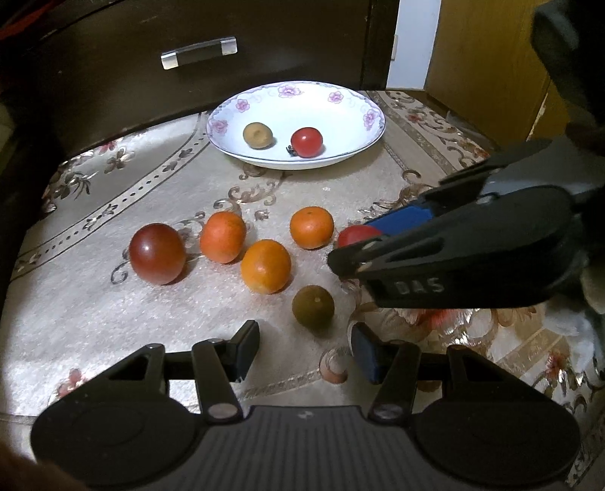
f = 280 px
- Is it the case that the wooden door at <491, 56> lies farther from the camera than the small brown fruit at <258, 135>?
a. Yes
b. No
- a
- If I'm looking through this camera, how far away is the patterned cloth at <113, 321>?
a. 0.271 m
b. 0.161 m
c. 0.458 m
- b
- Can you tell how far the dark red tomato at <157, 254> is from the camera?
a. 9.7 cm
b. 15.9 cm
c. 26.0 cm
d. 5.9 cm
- b
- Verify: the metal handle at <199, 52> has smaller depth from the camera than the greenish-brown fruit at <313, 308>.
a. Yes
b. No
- b
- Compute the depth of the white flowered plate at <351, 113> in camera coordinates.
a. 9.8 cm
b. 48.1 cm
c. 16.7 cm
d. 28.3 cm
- d
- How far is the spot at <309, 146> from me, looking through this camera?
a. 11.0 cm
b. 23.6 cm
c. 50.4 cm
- b
